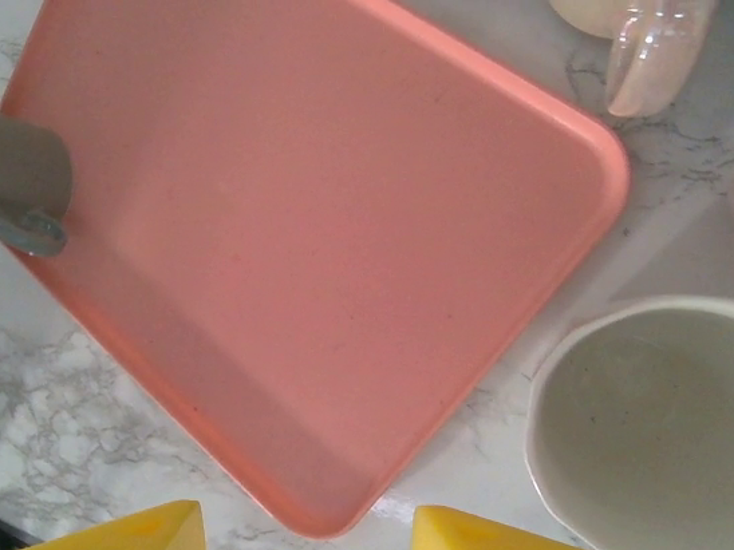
**Question:** From the wrist camera's view, which side of the handle at 661,34 faces toward the gripper: right or left? Answer in JSON.
**Answer:** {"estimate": "left"}

**Question:** Moving the handle at 661,34 away from the photo's centre by pulling: which side is the puller on, left or right? Answer in JSON.
**Answer:** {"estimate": "right"}

